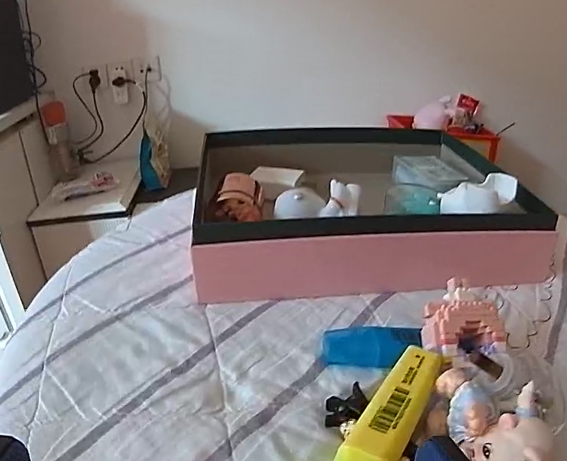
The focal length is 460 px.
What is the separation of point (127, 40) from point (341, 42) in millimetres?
671

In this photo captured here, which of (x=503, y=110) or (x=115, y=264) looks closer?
(x=115, y=264)

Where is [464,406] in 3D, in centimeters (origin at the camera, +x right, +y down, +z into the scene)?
(8.5, 7.6, 18.9)

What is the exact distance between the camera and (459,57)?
1456mm

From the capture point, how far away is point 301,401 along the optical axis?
0.760ft

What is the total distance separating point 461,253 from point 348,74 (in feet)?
4.121

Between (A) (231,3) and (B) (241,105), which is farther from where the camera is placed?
(B) (241,105)

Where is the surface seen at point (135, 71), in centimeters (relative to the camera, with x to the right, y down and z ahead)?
(-45.3, -52.3, 137.7)

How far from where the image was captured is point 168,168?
139.3 centimetres

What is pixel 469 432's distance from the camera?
0.584 feet

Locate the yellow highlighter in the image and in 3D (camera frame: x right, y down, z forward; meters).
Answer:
(380, 435), at (0.045, 0.087, 0.184)

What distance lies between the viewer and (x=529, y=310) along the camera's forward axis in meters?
0.303

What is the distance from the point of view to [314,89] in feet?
4.818

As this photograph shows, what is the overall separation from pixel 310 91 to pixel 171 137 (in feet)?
1.569

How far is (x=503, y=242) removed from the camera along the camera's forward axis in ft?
1.049

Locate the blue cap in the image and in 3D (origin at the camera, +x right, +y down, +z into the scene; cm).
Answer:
[369, 347], at (5.0, 6.4, 25.4)

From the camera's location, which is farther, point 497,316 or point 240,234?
point 240,234

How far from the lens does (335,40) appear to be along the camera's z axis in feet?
4.615

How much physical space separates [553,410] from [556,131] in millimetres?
1743
